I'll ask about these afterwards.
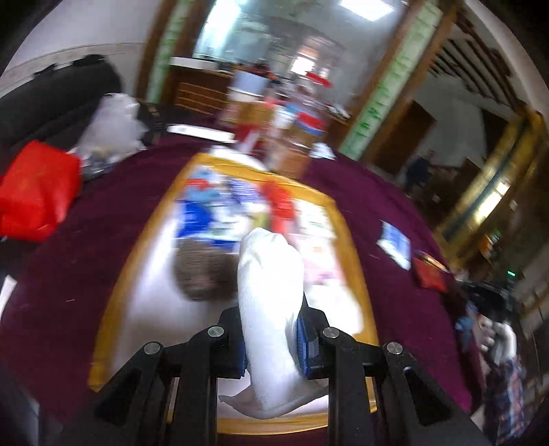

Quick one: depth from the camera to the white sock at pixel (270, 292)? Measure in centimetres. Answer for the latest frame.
9.4 centimetres.
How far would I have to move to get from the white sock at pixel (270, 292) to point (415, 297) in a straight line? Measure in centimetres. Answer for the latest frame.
37.7 centimetres.
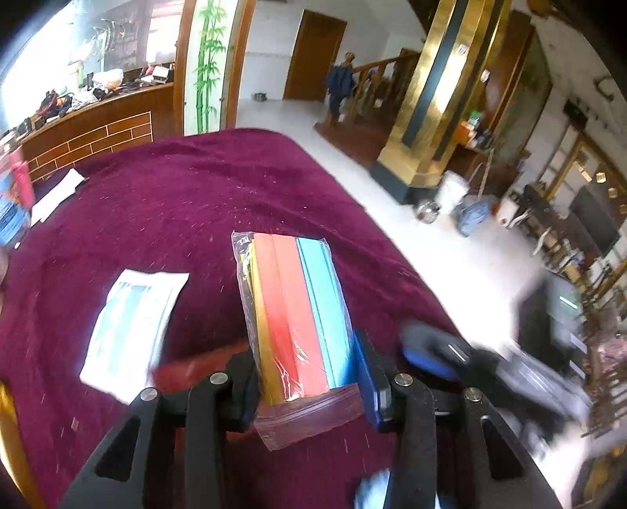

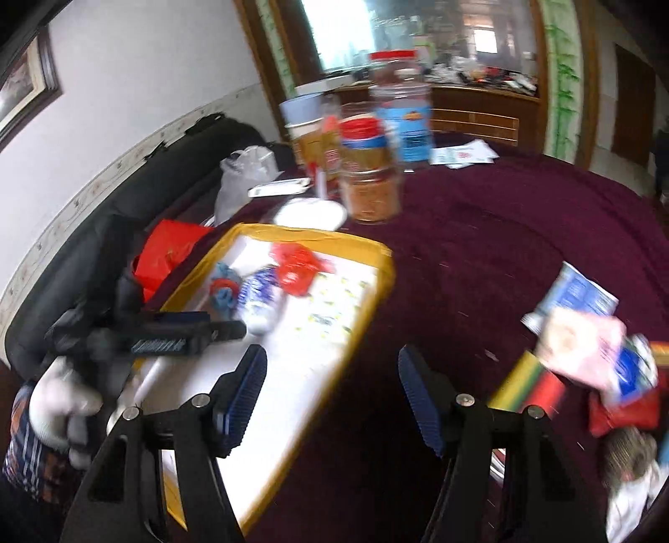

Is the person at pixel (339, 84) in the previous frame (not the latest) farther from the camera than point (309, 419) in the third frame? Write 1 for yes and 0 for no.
1
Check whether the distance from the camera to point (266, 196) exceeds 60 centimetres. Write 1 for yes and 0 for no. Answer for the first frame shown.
0
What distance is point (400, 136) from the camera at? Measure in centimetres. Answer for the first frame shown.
372.8 centimetres.
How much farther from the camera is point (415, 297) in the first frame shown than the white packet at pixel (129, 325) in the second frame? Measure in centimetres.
15.1 centimetres.
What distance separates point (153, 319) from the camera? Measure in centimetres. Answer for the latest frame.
20.2 centimetres.
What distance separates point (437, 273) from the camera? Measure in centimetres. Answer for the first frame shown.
39.3 centimetres.
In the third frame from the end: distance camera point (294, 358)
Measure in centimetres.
7.6 centimetres.
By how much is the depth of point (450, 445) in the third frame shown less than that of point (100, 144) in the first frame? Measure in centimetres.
50.0 centimetres.
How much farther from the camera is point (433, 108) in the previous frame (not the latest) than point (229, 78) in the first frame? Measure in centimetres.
37.6 centimetres.
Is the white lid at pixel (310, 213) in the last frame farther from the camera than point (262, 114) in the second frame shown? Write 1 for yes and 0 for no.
0
